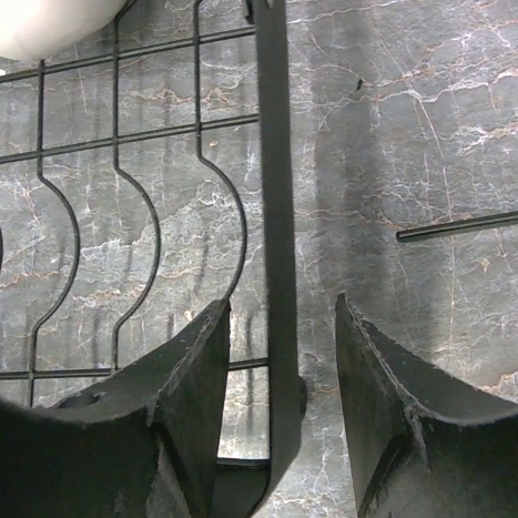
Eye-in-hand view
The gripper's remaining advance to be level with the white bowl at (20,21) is 88 millimetres.
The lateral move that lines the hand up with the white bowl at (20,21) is 92 millimetres to the left.
